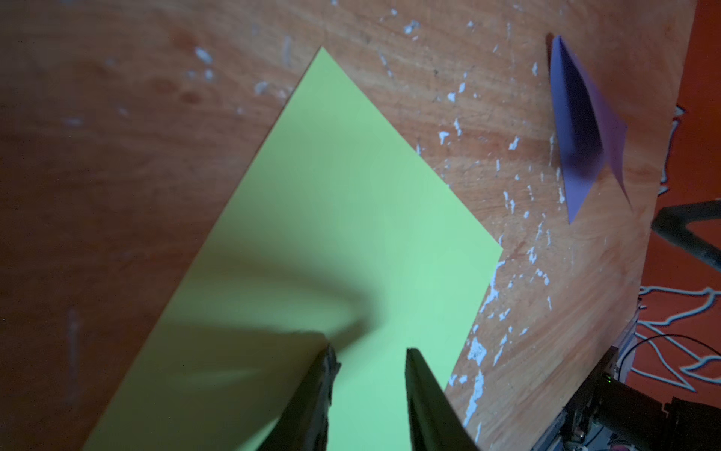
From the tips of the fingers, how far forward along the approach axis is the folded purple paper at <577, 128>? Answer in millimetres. 143 millimeters
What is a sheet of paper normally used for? Writing, drawing or folding
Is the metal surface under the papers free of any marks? No, the surface looks like wood and has pale, chipped marks on it.
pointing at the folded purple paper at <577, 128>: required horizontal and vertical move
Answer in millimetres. 167 millimeters right and 58 millimeters up
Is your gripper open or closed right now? Your gripper is open, with a gap between its two dark fingers.
